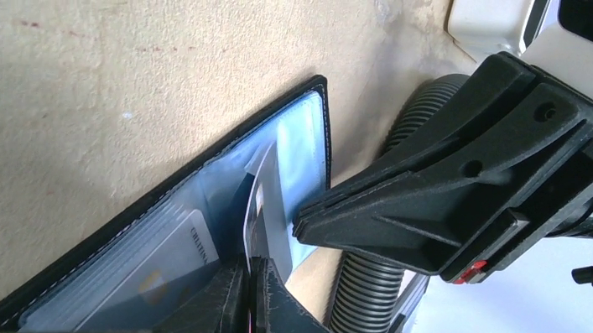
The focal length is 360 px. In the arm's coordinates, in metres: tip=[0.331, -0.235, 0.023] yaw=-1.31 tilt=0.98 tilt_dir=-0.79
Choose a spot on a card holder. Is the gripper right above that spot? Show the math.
Card holder: at (198, 196)
Where the gripper would land: (223, 249)
Error right in the picture ≈ -0.015 m
Error up in the picture ≈ 0.032 m
Picture right, in the arm's axes = (cos(yaw), sin(yaw)) = (cos(-1.31), sin(-1.31)) = (0.258, -0.966)
Picture up, in the arm's axes = (-sin(yaw), cos(yaw)) = (0.966, 0.258)
Move = error right × picture right + error up × picture up = -0.015 × (0.258, -0.966) + 0.032 × (0.966, 0.258) = (0.027, 0.023) m
New position = tip + move = (0.331, -0.235) + (0.027, 0.023) = (0.358, -0.212) m
Distance to move = √(0.027² + 0.023²) = 0.035 m
Lined up (within 0.02 m)? 0.035 ≥ 0.02, so no
